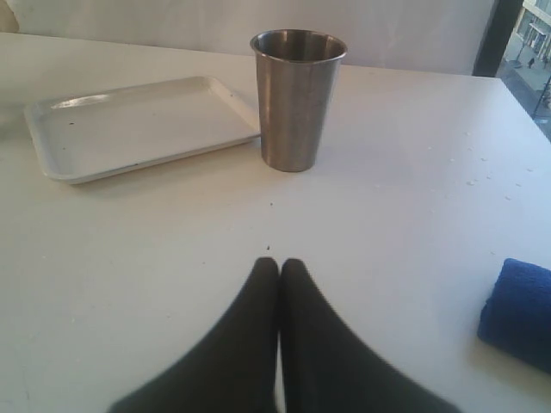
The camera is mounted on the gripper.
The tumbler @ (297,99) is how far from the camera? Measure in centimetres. 38.4
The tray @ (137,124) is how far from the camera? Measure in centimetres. 52.4
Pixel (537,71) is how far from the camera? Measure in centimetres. 253.1
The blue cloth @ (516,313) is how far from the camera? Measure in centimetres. 27.0
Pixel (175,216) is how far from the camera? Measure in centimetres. 39.1
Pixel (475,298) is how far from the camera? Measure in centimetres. 32.7
